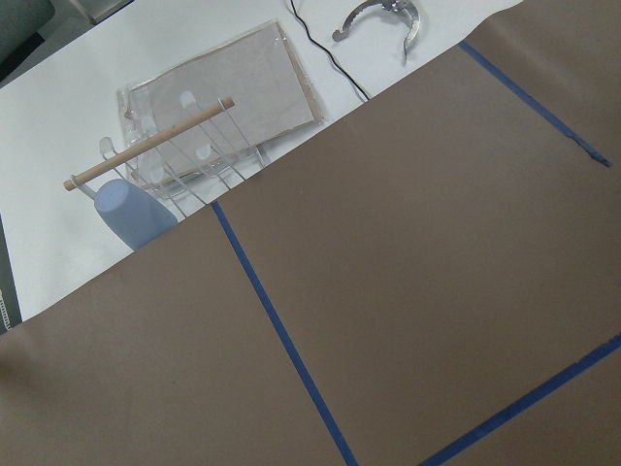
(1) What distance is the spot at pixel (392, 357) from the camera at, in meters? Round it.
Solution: 0.47 m
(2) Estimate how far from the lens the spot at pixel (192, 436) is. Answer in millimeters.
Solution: 495 mm
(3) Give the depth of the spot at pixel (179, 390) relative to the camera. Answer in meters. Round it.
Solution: 0.52 m
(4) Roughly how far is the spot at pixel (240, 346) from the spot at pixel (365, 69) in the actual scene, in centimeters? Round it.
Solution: 52 cm
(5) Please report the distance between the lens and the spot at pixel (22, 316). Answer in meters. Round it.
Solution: 0.74 m
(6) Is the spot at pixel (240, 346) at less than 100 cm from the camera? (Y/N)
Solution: Y
